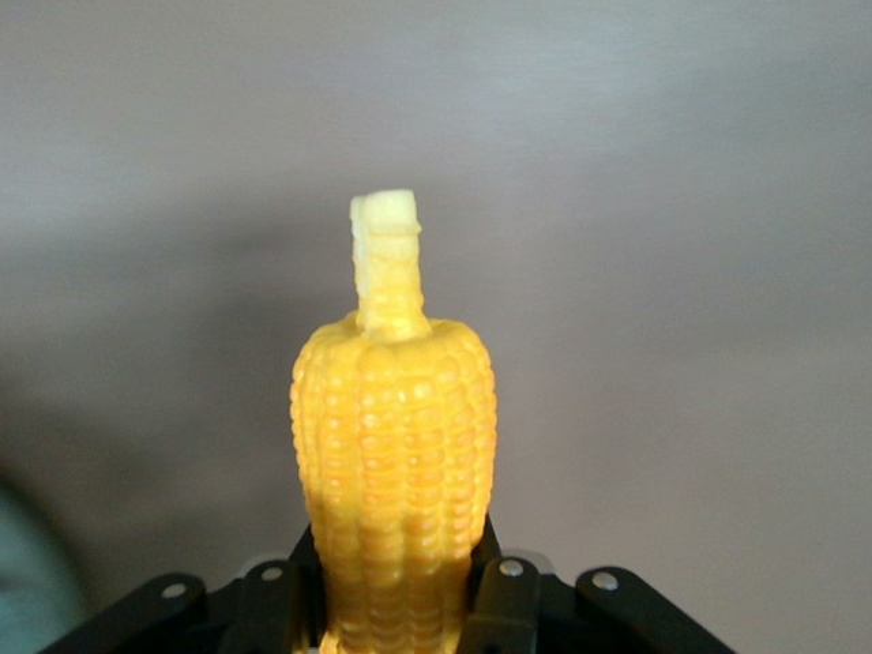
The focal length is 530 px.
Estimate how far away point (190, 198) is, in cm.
25.6
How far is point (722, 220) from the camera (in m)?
0.275
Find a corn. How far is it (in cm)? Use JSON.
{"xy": [391, 387], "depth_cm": 10.3}
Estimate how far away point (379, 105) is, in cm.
24.8
